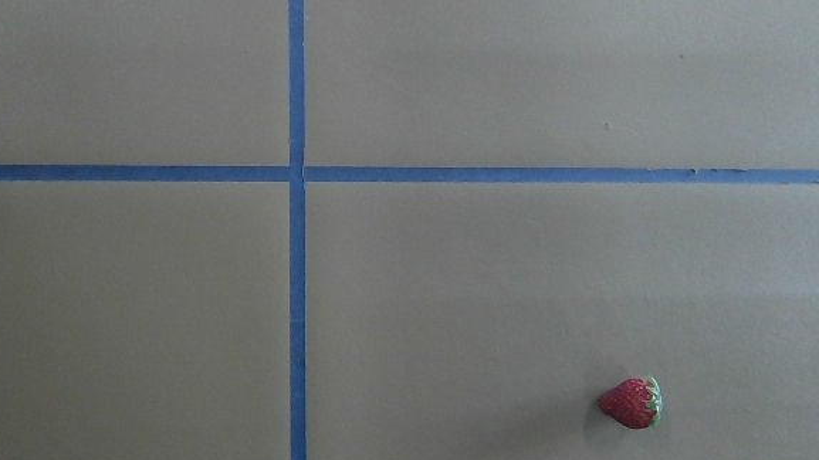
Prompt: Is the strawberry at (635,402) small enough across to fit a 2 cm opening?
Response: No

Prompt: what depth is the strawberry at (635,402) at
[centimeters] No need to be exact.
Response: In camera coordinates, the strawberry at (635,402) has a depth of 41 cm.

